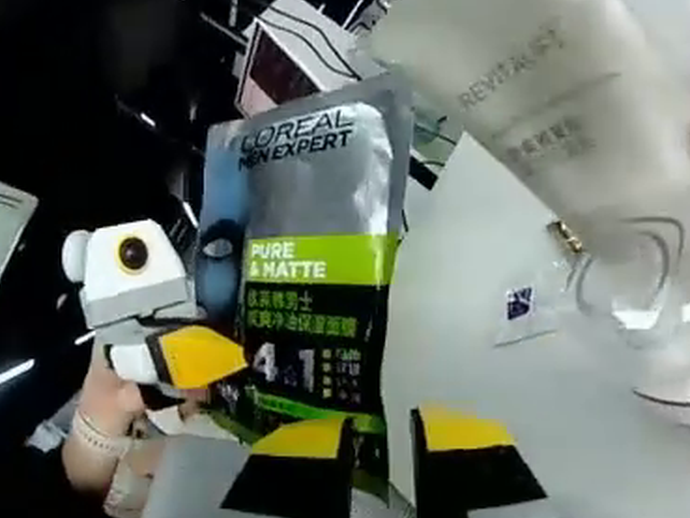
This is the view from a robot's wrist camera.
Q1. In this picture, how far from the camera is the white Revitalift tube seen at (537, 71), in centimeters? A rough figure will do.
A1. 6

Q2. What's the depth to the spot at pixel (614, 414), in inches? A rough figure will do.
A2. 6

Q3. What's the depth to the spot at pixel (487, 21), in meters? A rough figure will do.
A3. 0.06

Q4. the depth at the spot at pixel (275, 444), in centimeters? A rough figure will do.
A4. 9

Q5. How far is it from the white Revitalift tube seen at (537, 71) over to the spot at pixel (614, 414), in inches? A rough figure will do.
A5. 7

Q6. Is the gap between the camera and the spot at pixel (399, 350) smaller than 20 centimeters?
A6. No

